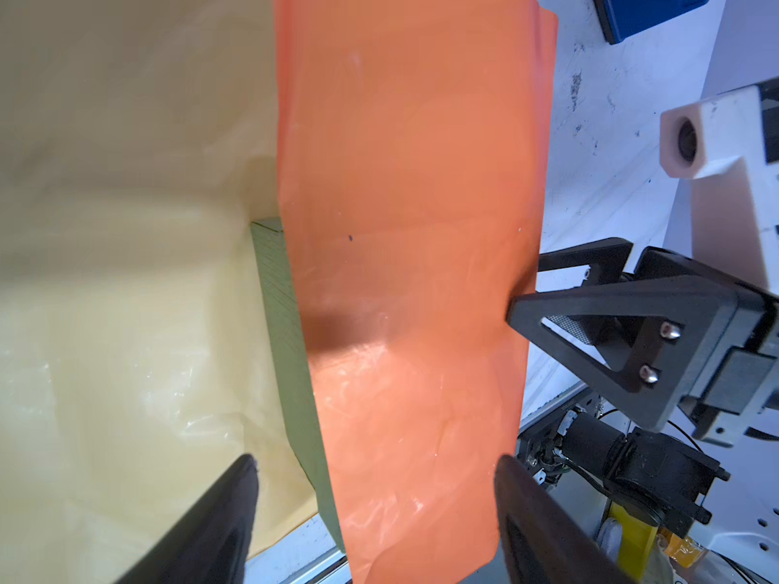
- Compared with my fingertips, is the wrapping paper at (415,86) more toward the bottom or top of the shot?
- The wrapping paper at (415,86) is closer to the top edge than the fingertips.
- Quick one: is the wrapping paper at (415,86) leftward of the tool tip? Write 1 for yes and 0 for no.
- 0
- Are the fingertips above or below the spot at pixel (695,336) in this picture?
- In the picture, the fingertips are below the spot at pixel (695,336).
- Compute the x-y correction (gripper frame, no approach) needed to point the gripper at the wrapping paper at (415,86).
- You'd move 11 millimeters to the right and 95 millimeters up.
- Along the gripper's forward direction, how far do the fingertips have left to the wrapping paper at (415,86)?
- 55 millimeters along the approach axis.
